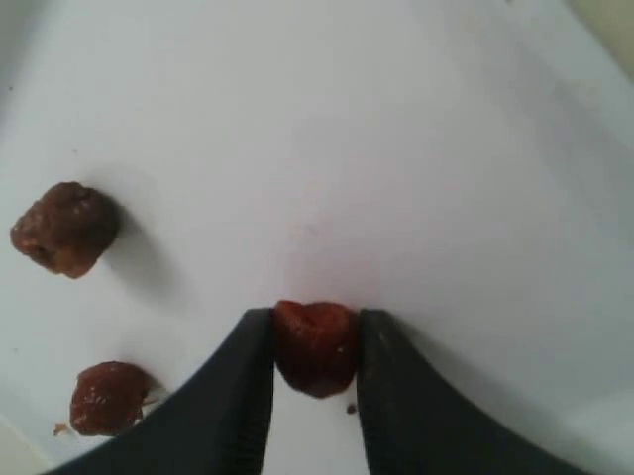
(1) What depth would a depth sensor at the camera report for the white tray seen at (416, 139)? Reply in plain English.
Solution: In this image, the depth of the white tray seen at (416, 139) is roughly 4.1 inches.
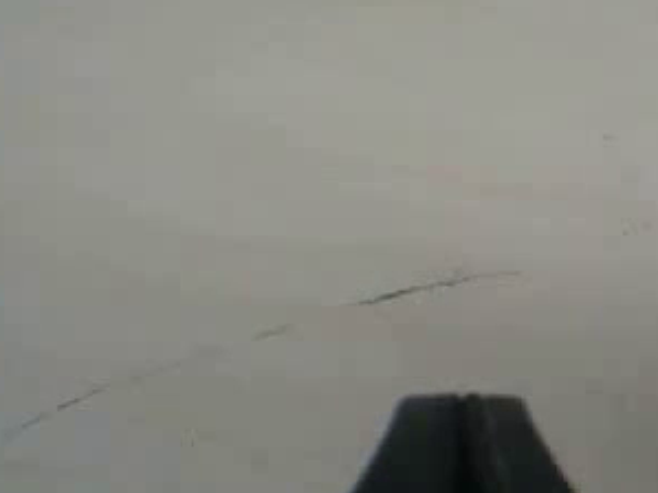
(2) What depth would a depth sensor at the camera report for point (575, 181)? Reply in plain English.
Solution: In this image, the depth of point (575, 181) is roughly 18.5 inches.
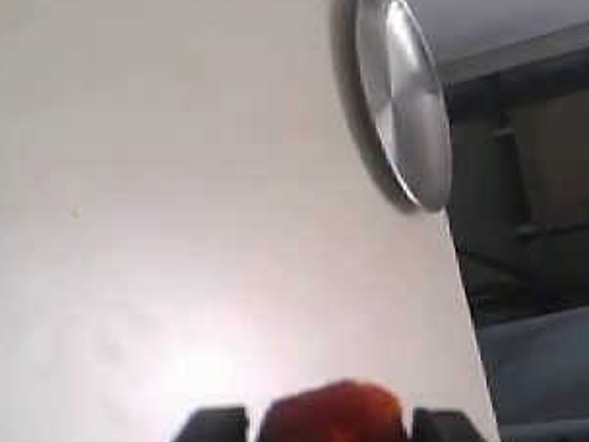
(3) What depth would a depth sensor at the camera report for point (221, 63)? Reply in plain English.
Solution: In this image, the depth of point (221, 63) is roughly 21.9 inches.
